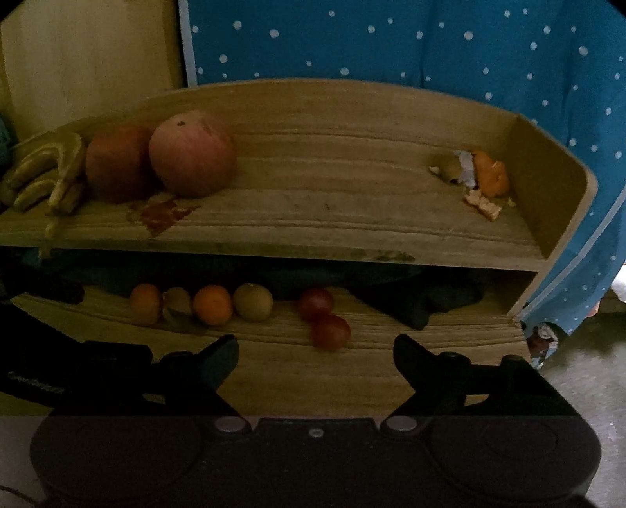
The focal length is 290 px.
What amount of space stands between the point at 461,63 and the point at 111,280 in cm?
34.4

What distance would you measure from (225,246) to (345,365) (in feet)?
0.358

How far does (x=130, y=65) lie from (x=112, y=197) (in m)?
0.128

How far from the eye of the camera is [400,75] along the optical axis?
19.2 centimetres

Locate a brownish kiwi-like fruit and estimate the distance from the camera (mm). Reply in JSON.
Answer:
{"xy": [178, 303], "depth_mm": 193}

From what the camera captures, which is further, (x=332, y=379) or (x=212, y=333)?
(x=212, y=333)

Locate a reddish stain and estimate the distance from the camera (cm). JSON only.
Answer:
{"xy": [164, 213], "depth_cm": 18.9}

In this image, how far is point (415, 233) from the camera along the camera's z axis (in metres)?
0.177

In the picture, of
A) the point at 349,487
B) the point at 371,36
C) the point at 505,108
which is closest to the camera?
the point at 349,487

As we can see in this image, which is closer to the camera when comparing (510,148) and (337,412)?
(337,412)

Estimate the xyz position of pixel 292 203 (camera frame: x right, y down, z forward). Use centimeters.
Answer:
(-1.6, -4.4, 19.3)

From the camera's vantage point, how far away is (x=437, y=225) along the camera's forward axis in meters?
0.180

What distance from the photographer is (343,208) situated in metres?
0.190

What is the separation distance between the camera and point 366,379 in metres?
0.180

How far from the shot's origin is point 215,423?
0.177 feet

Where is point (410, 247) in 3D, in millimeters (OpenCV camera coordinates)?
(57, -13, 169)

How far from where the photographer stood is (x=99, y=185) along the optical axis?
0.179m

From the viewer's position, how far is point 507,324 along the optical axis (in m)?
0.203

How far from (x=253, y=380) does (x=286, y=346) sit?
3.3 centimetres
